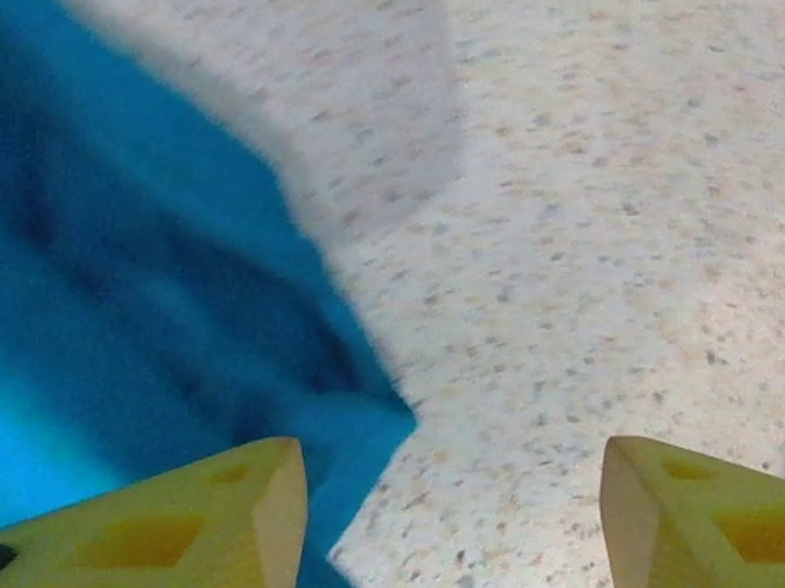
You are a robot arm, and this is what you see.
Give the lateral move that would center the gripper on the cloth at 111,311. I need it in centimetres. Left 7 cm.
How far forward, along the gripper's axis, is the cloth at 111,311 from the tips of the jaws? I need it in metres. 0.05 m.
